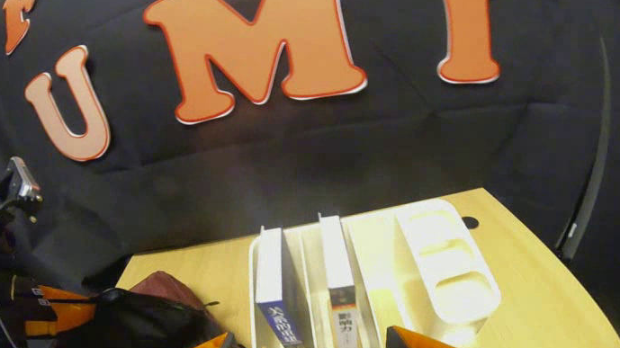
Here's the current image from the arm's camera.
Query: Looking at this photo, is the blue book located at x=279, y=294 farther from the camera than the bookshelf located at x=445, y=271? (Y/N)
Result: N
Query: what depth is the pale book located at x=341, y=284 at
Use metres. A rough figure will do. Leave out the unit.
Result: 0.29
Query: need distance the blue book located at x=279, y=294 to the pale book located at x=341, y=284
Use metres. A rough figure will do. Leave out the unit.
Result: 0.07
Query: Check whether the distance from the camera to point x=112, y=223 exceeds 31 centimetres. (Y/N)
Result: Y
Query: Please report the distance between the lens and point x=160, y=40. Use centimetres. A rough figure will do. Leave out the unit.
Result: 42
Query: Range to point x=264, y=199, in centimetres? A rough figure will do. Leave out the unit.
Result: 66
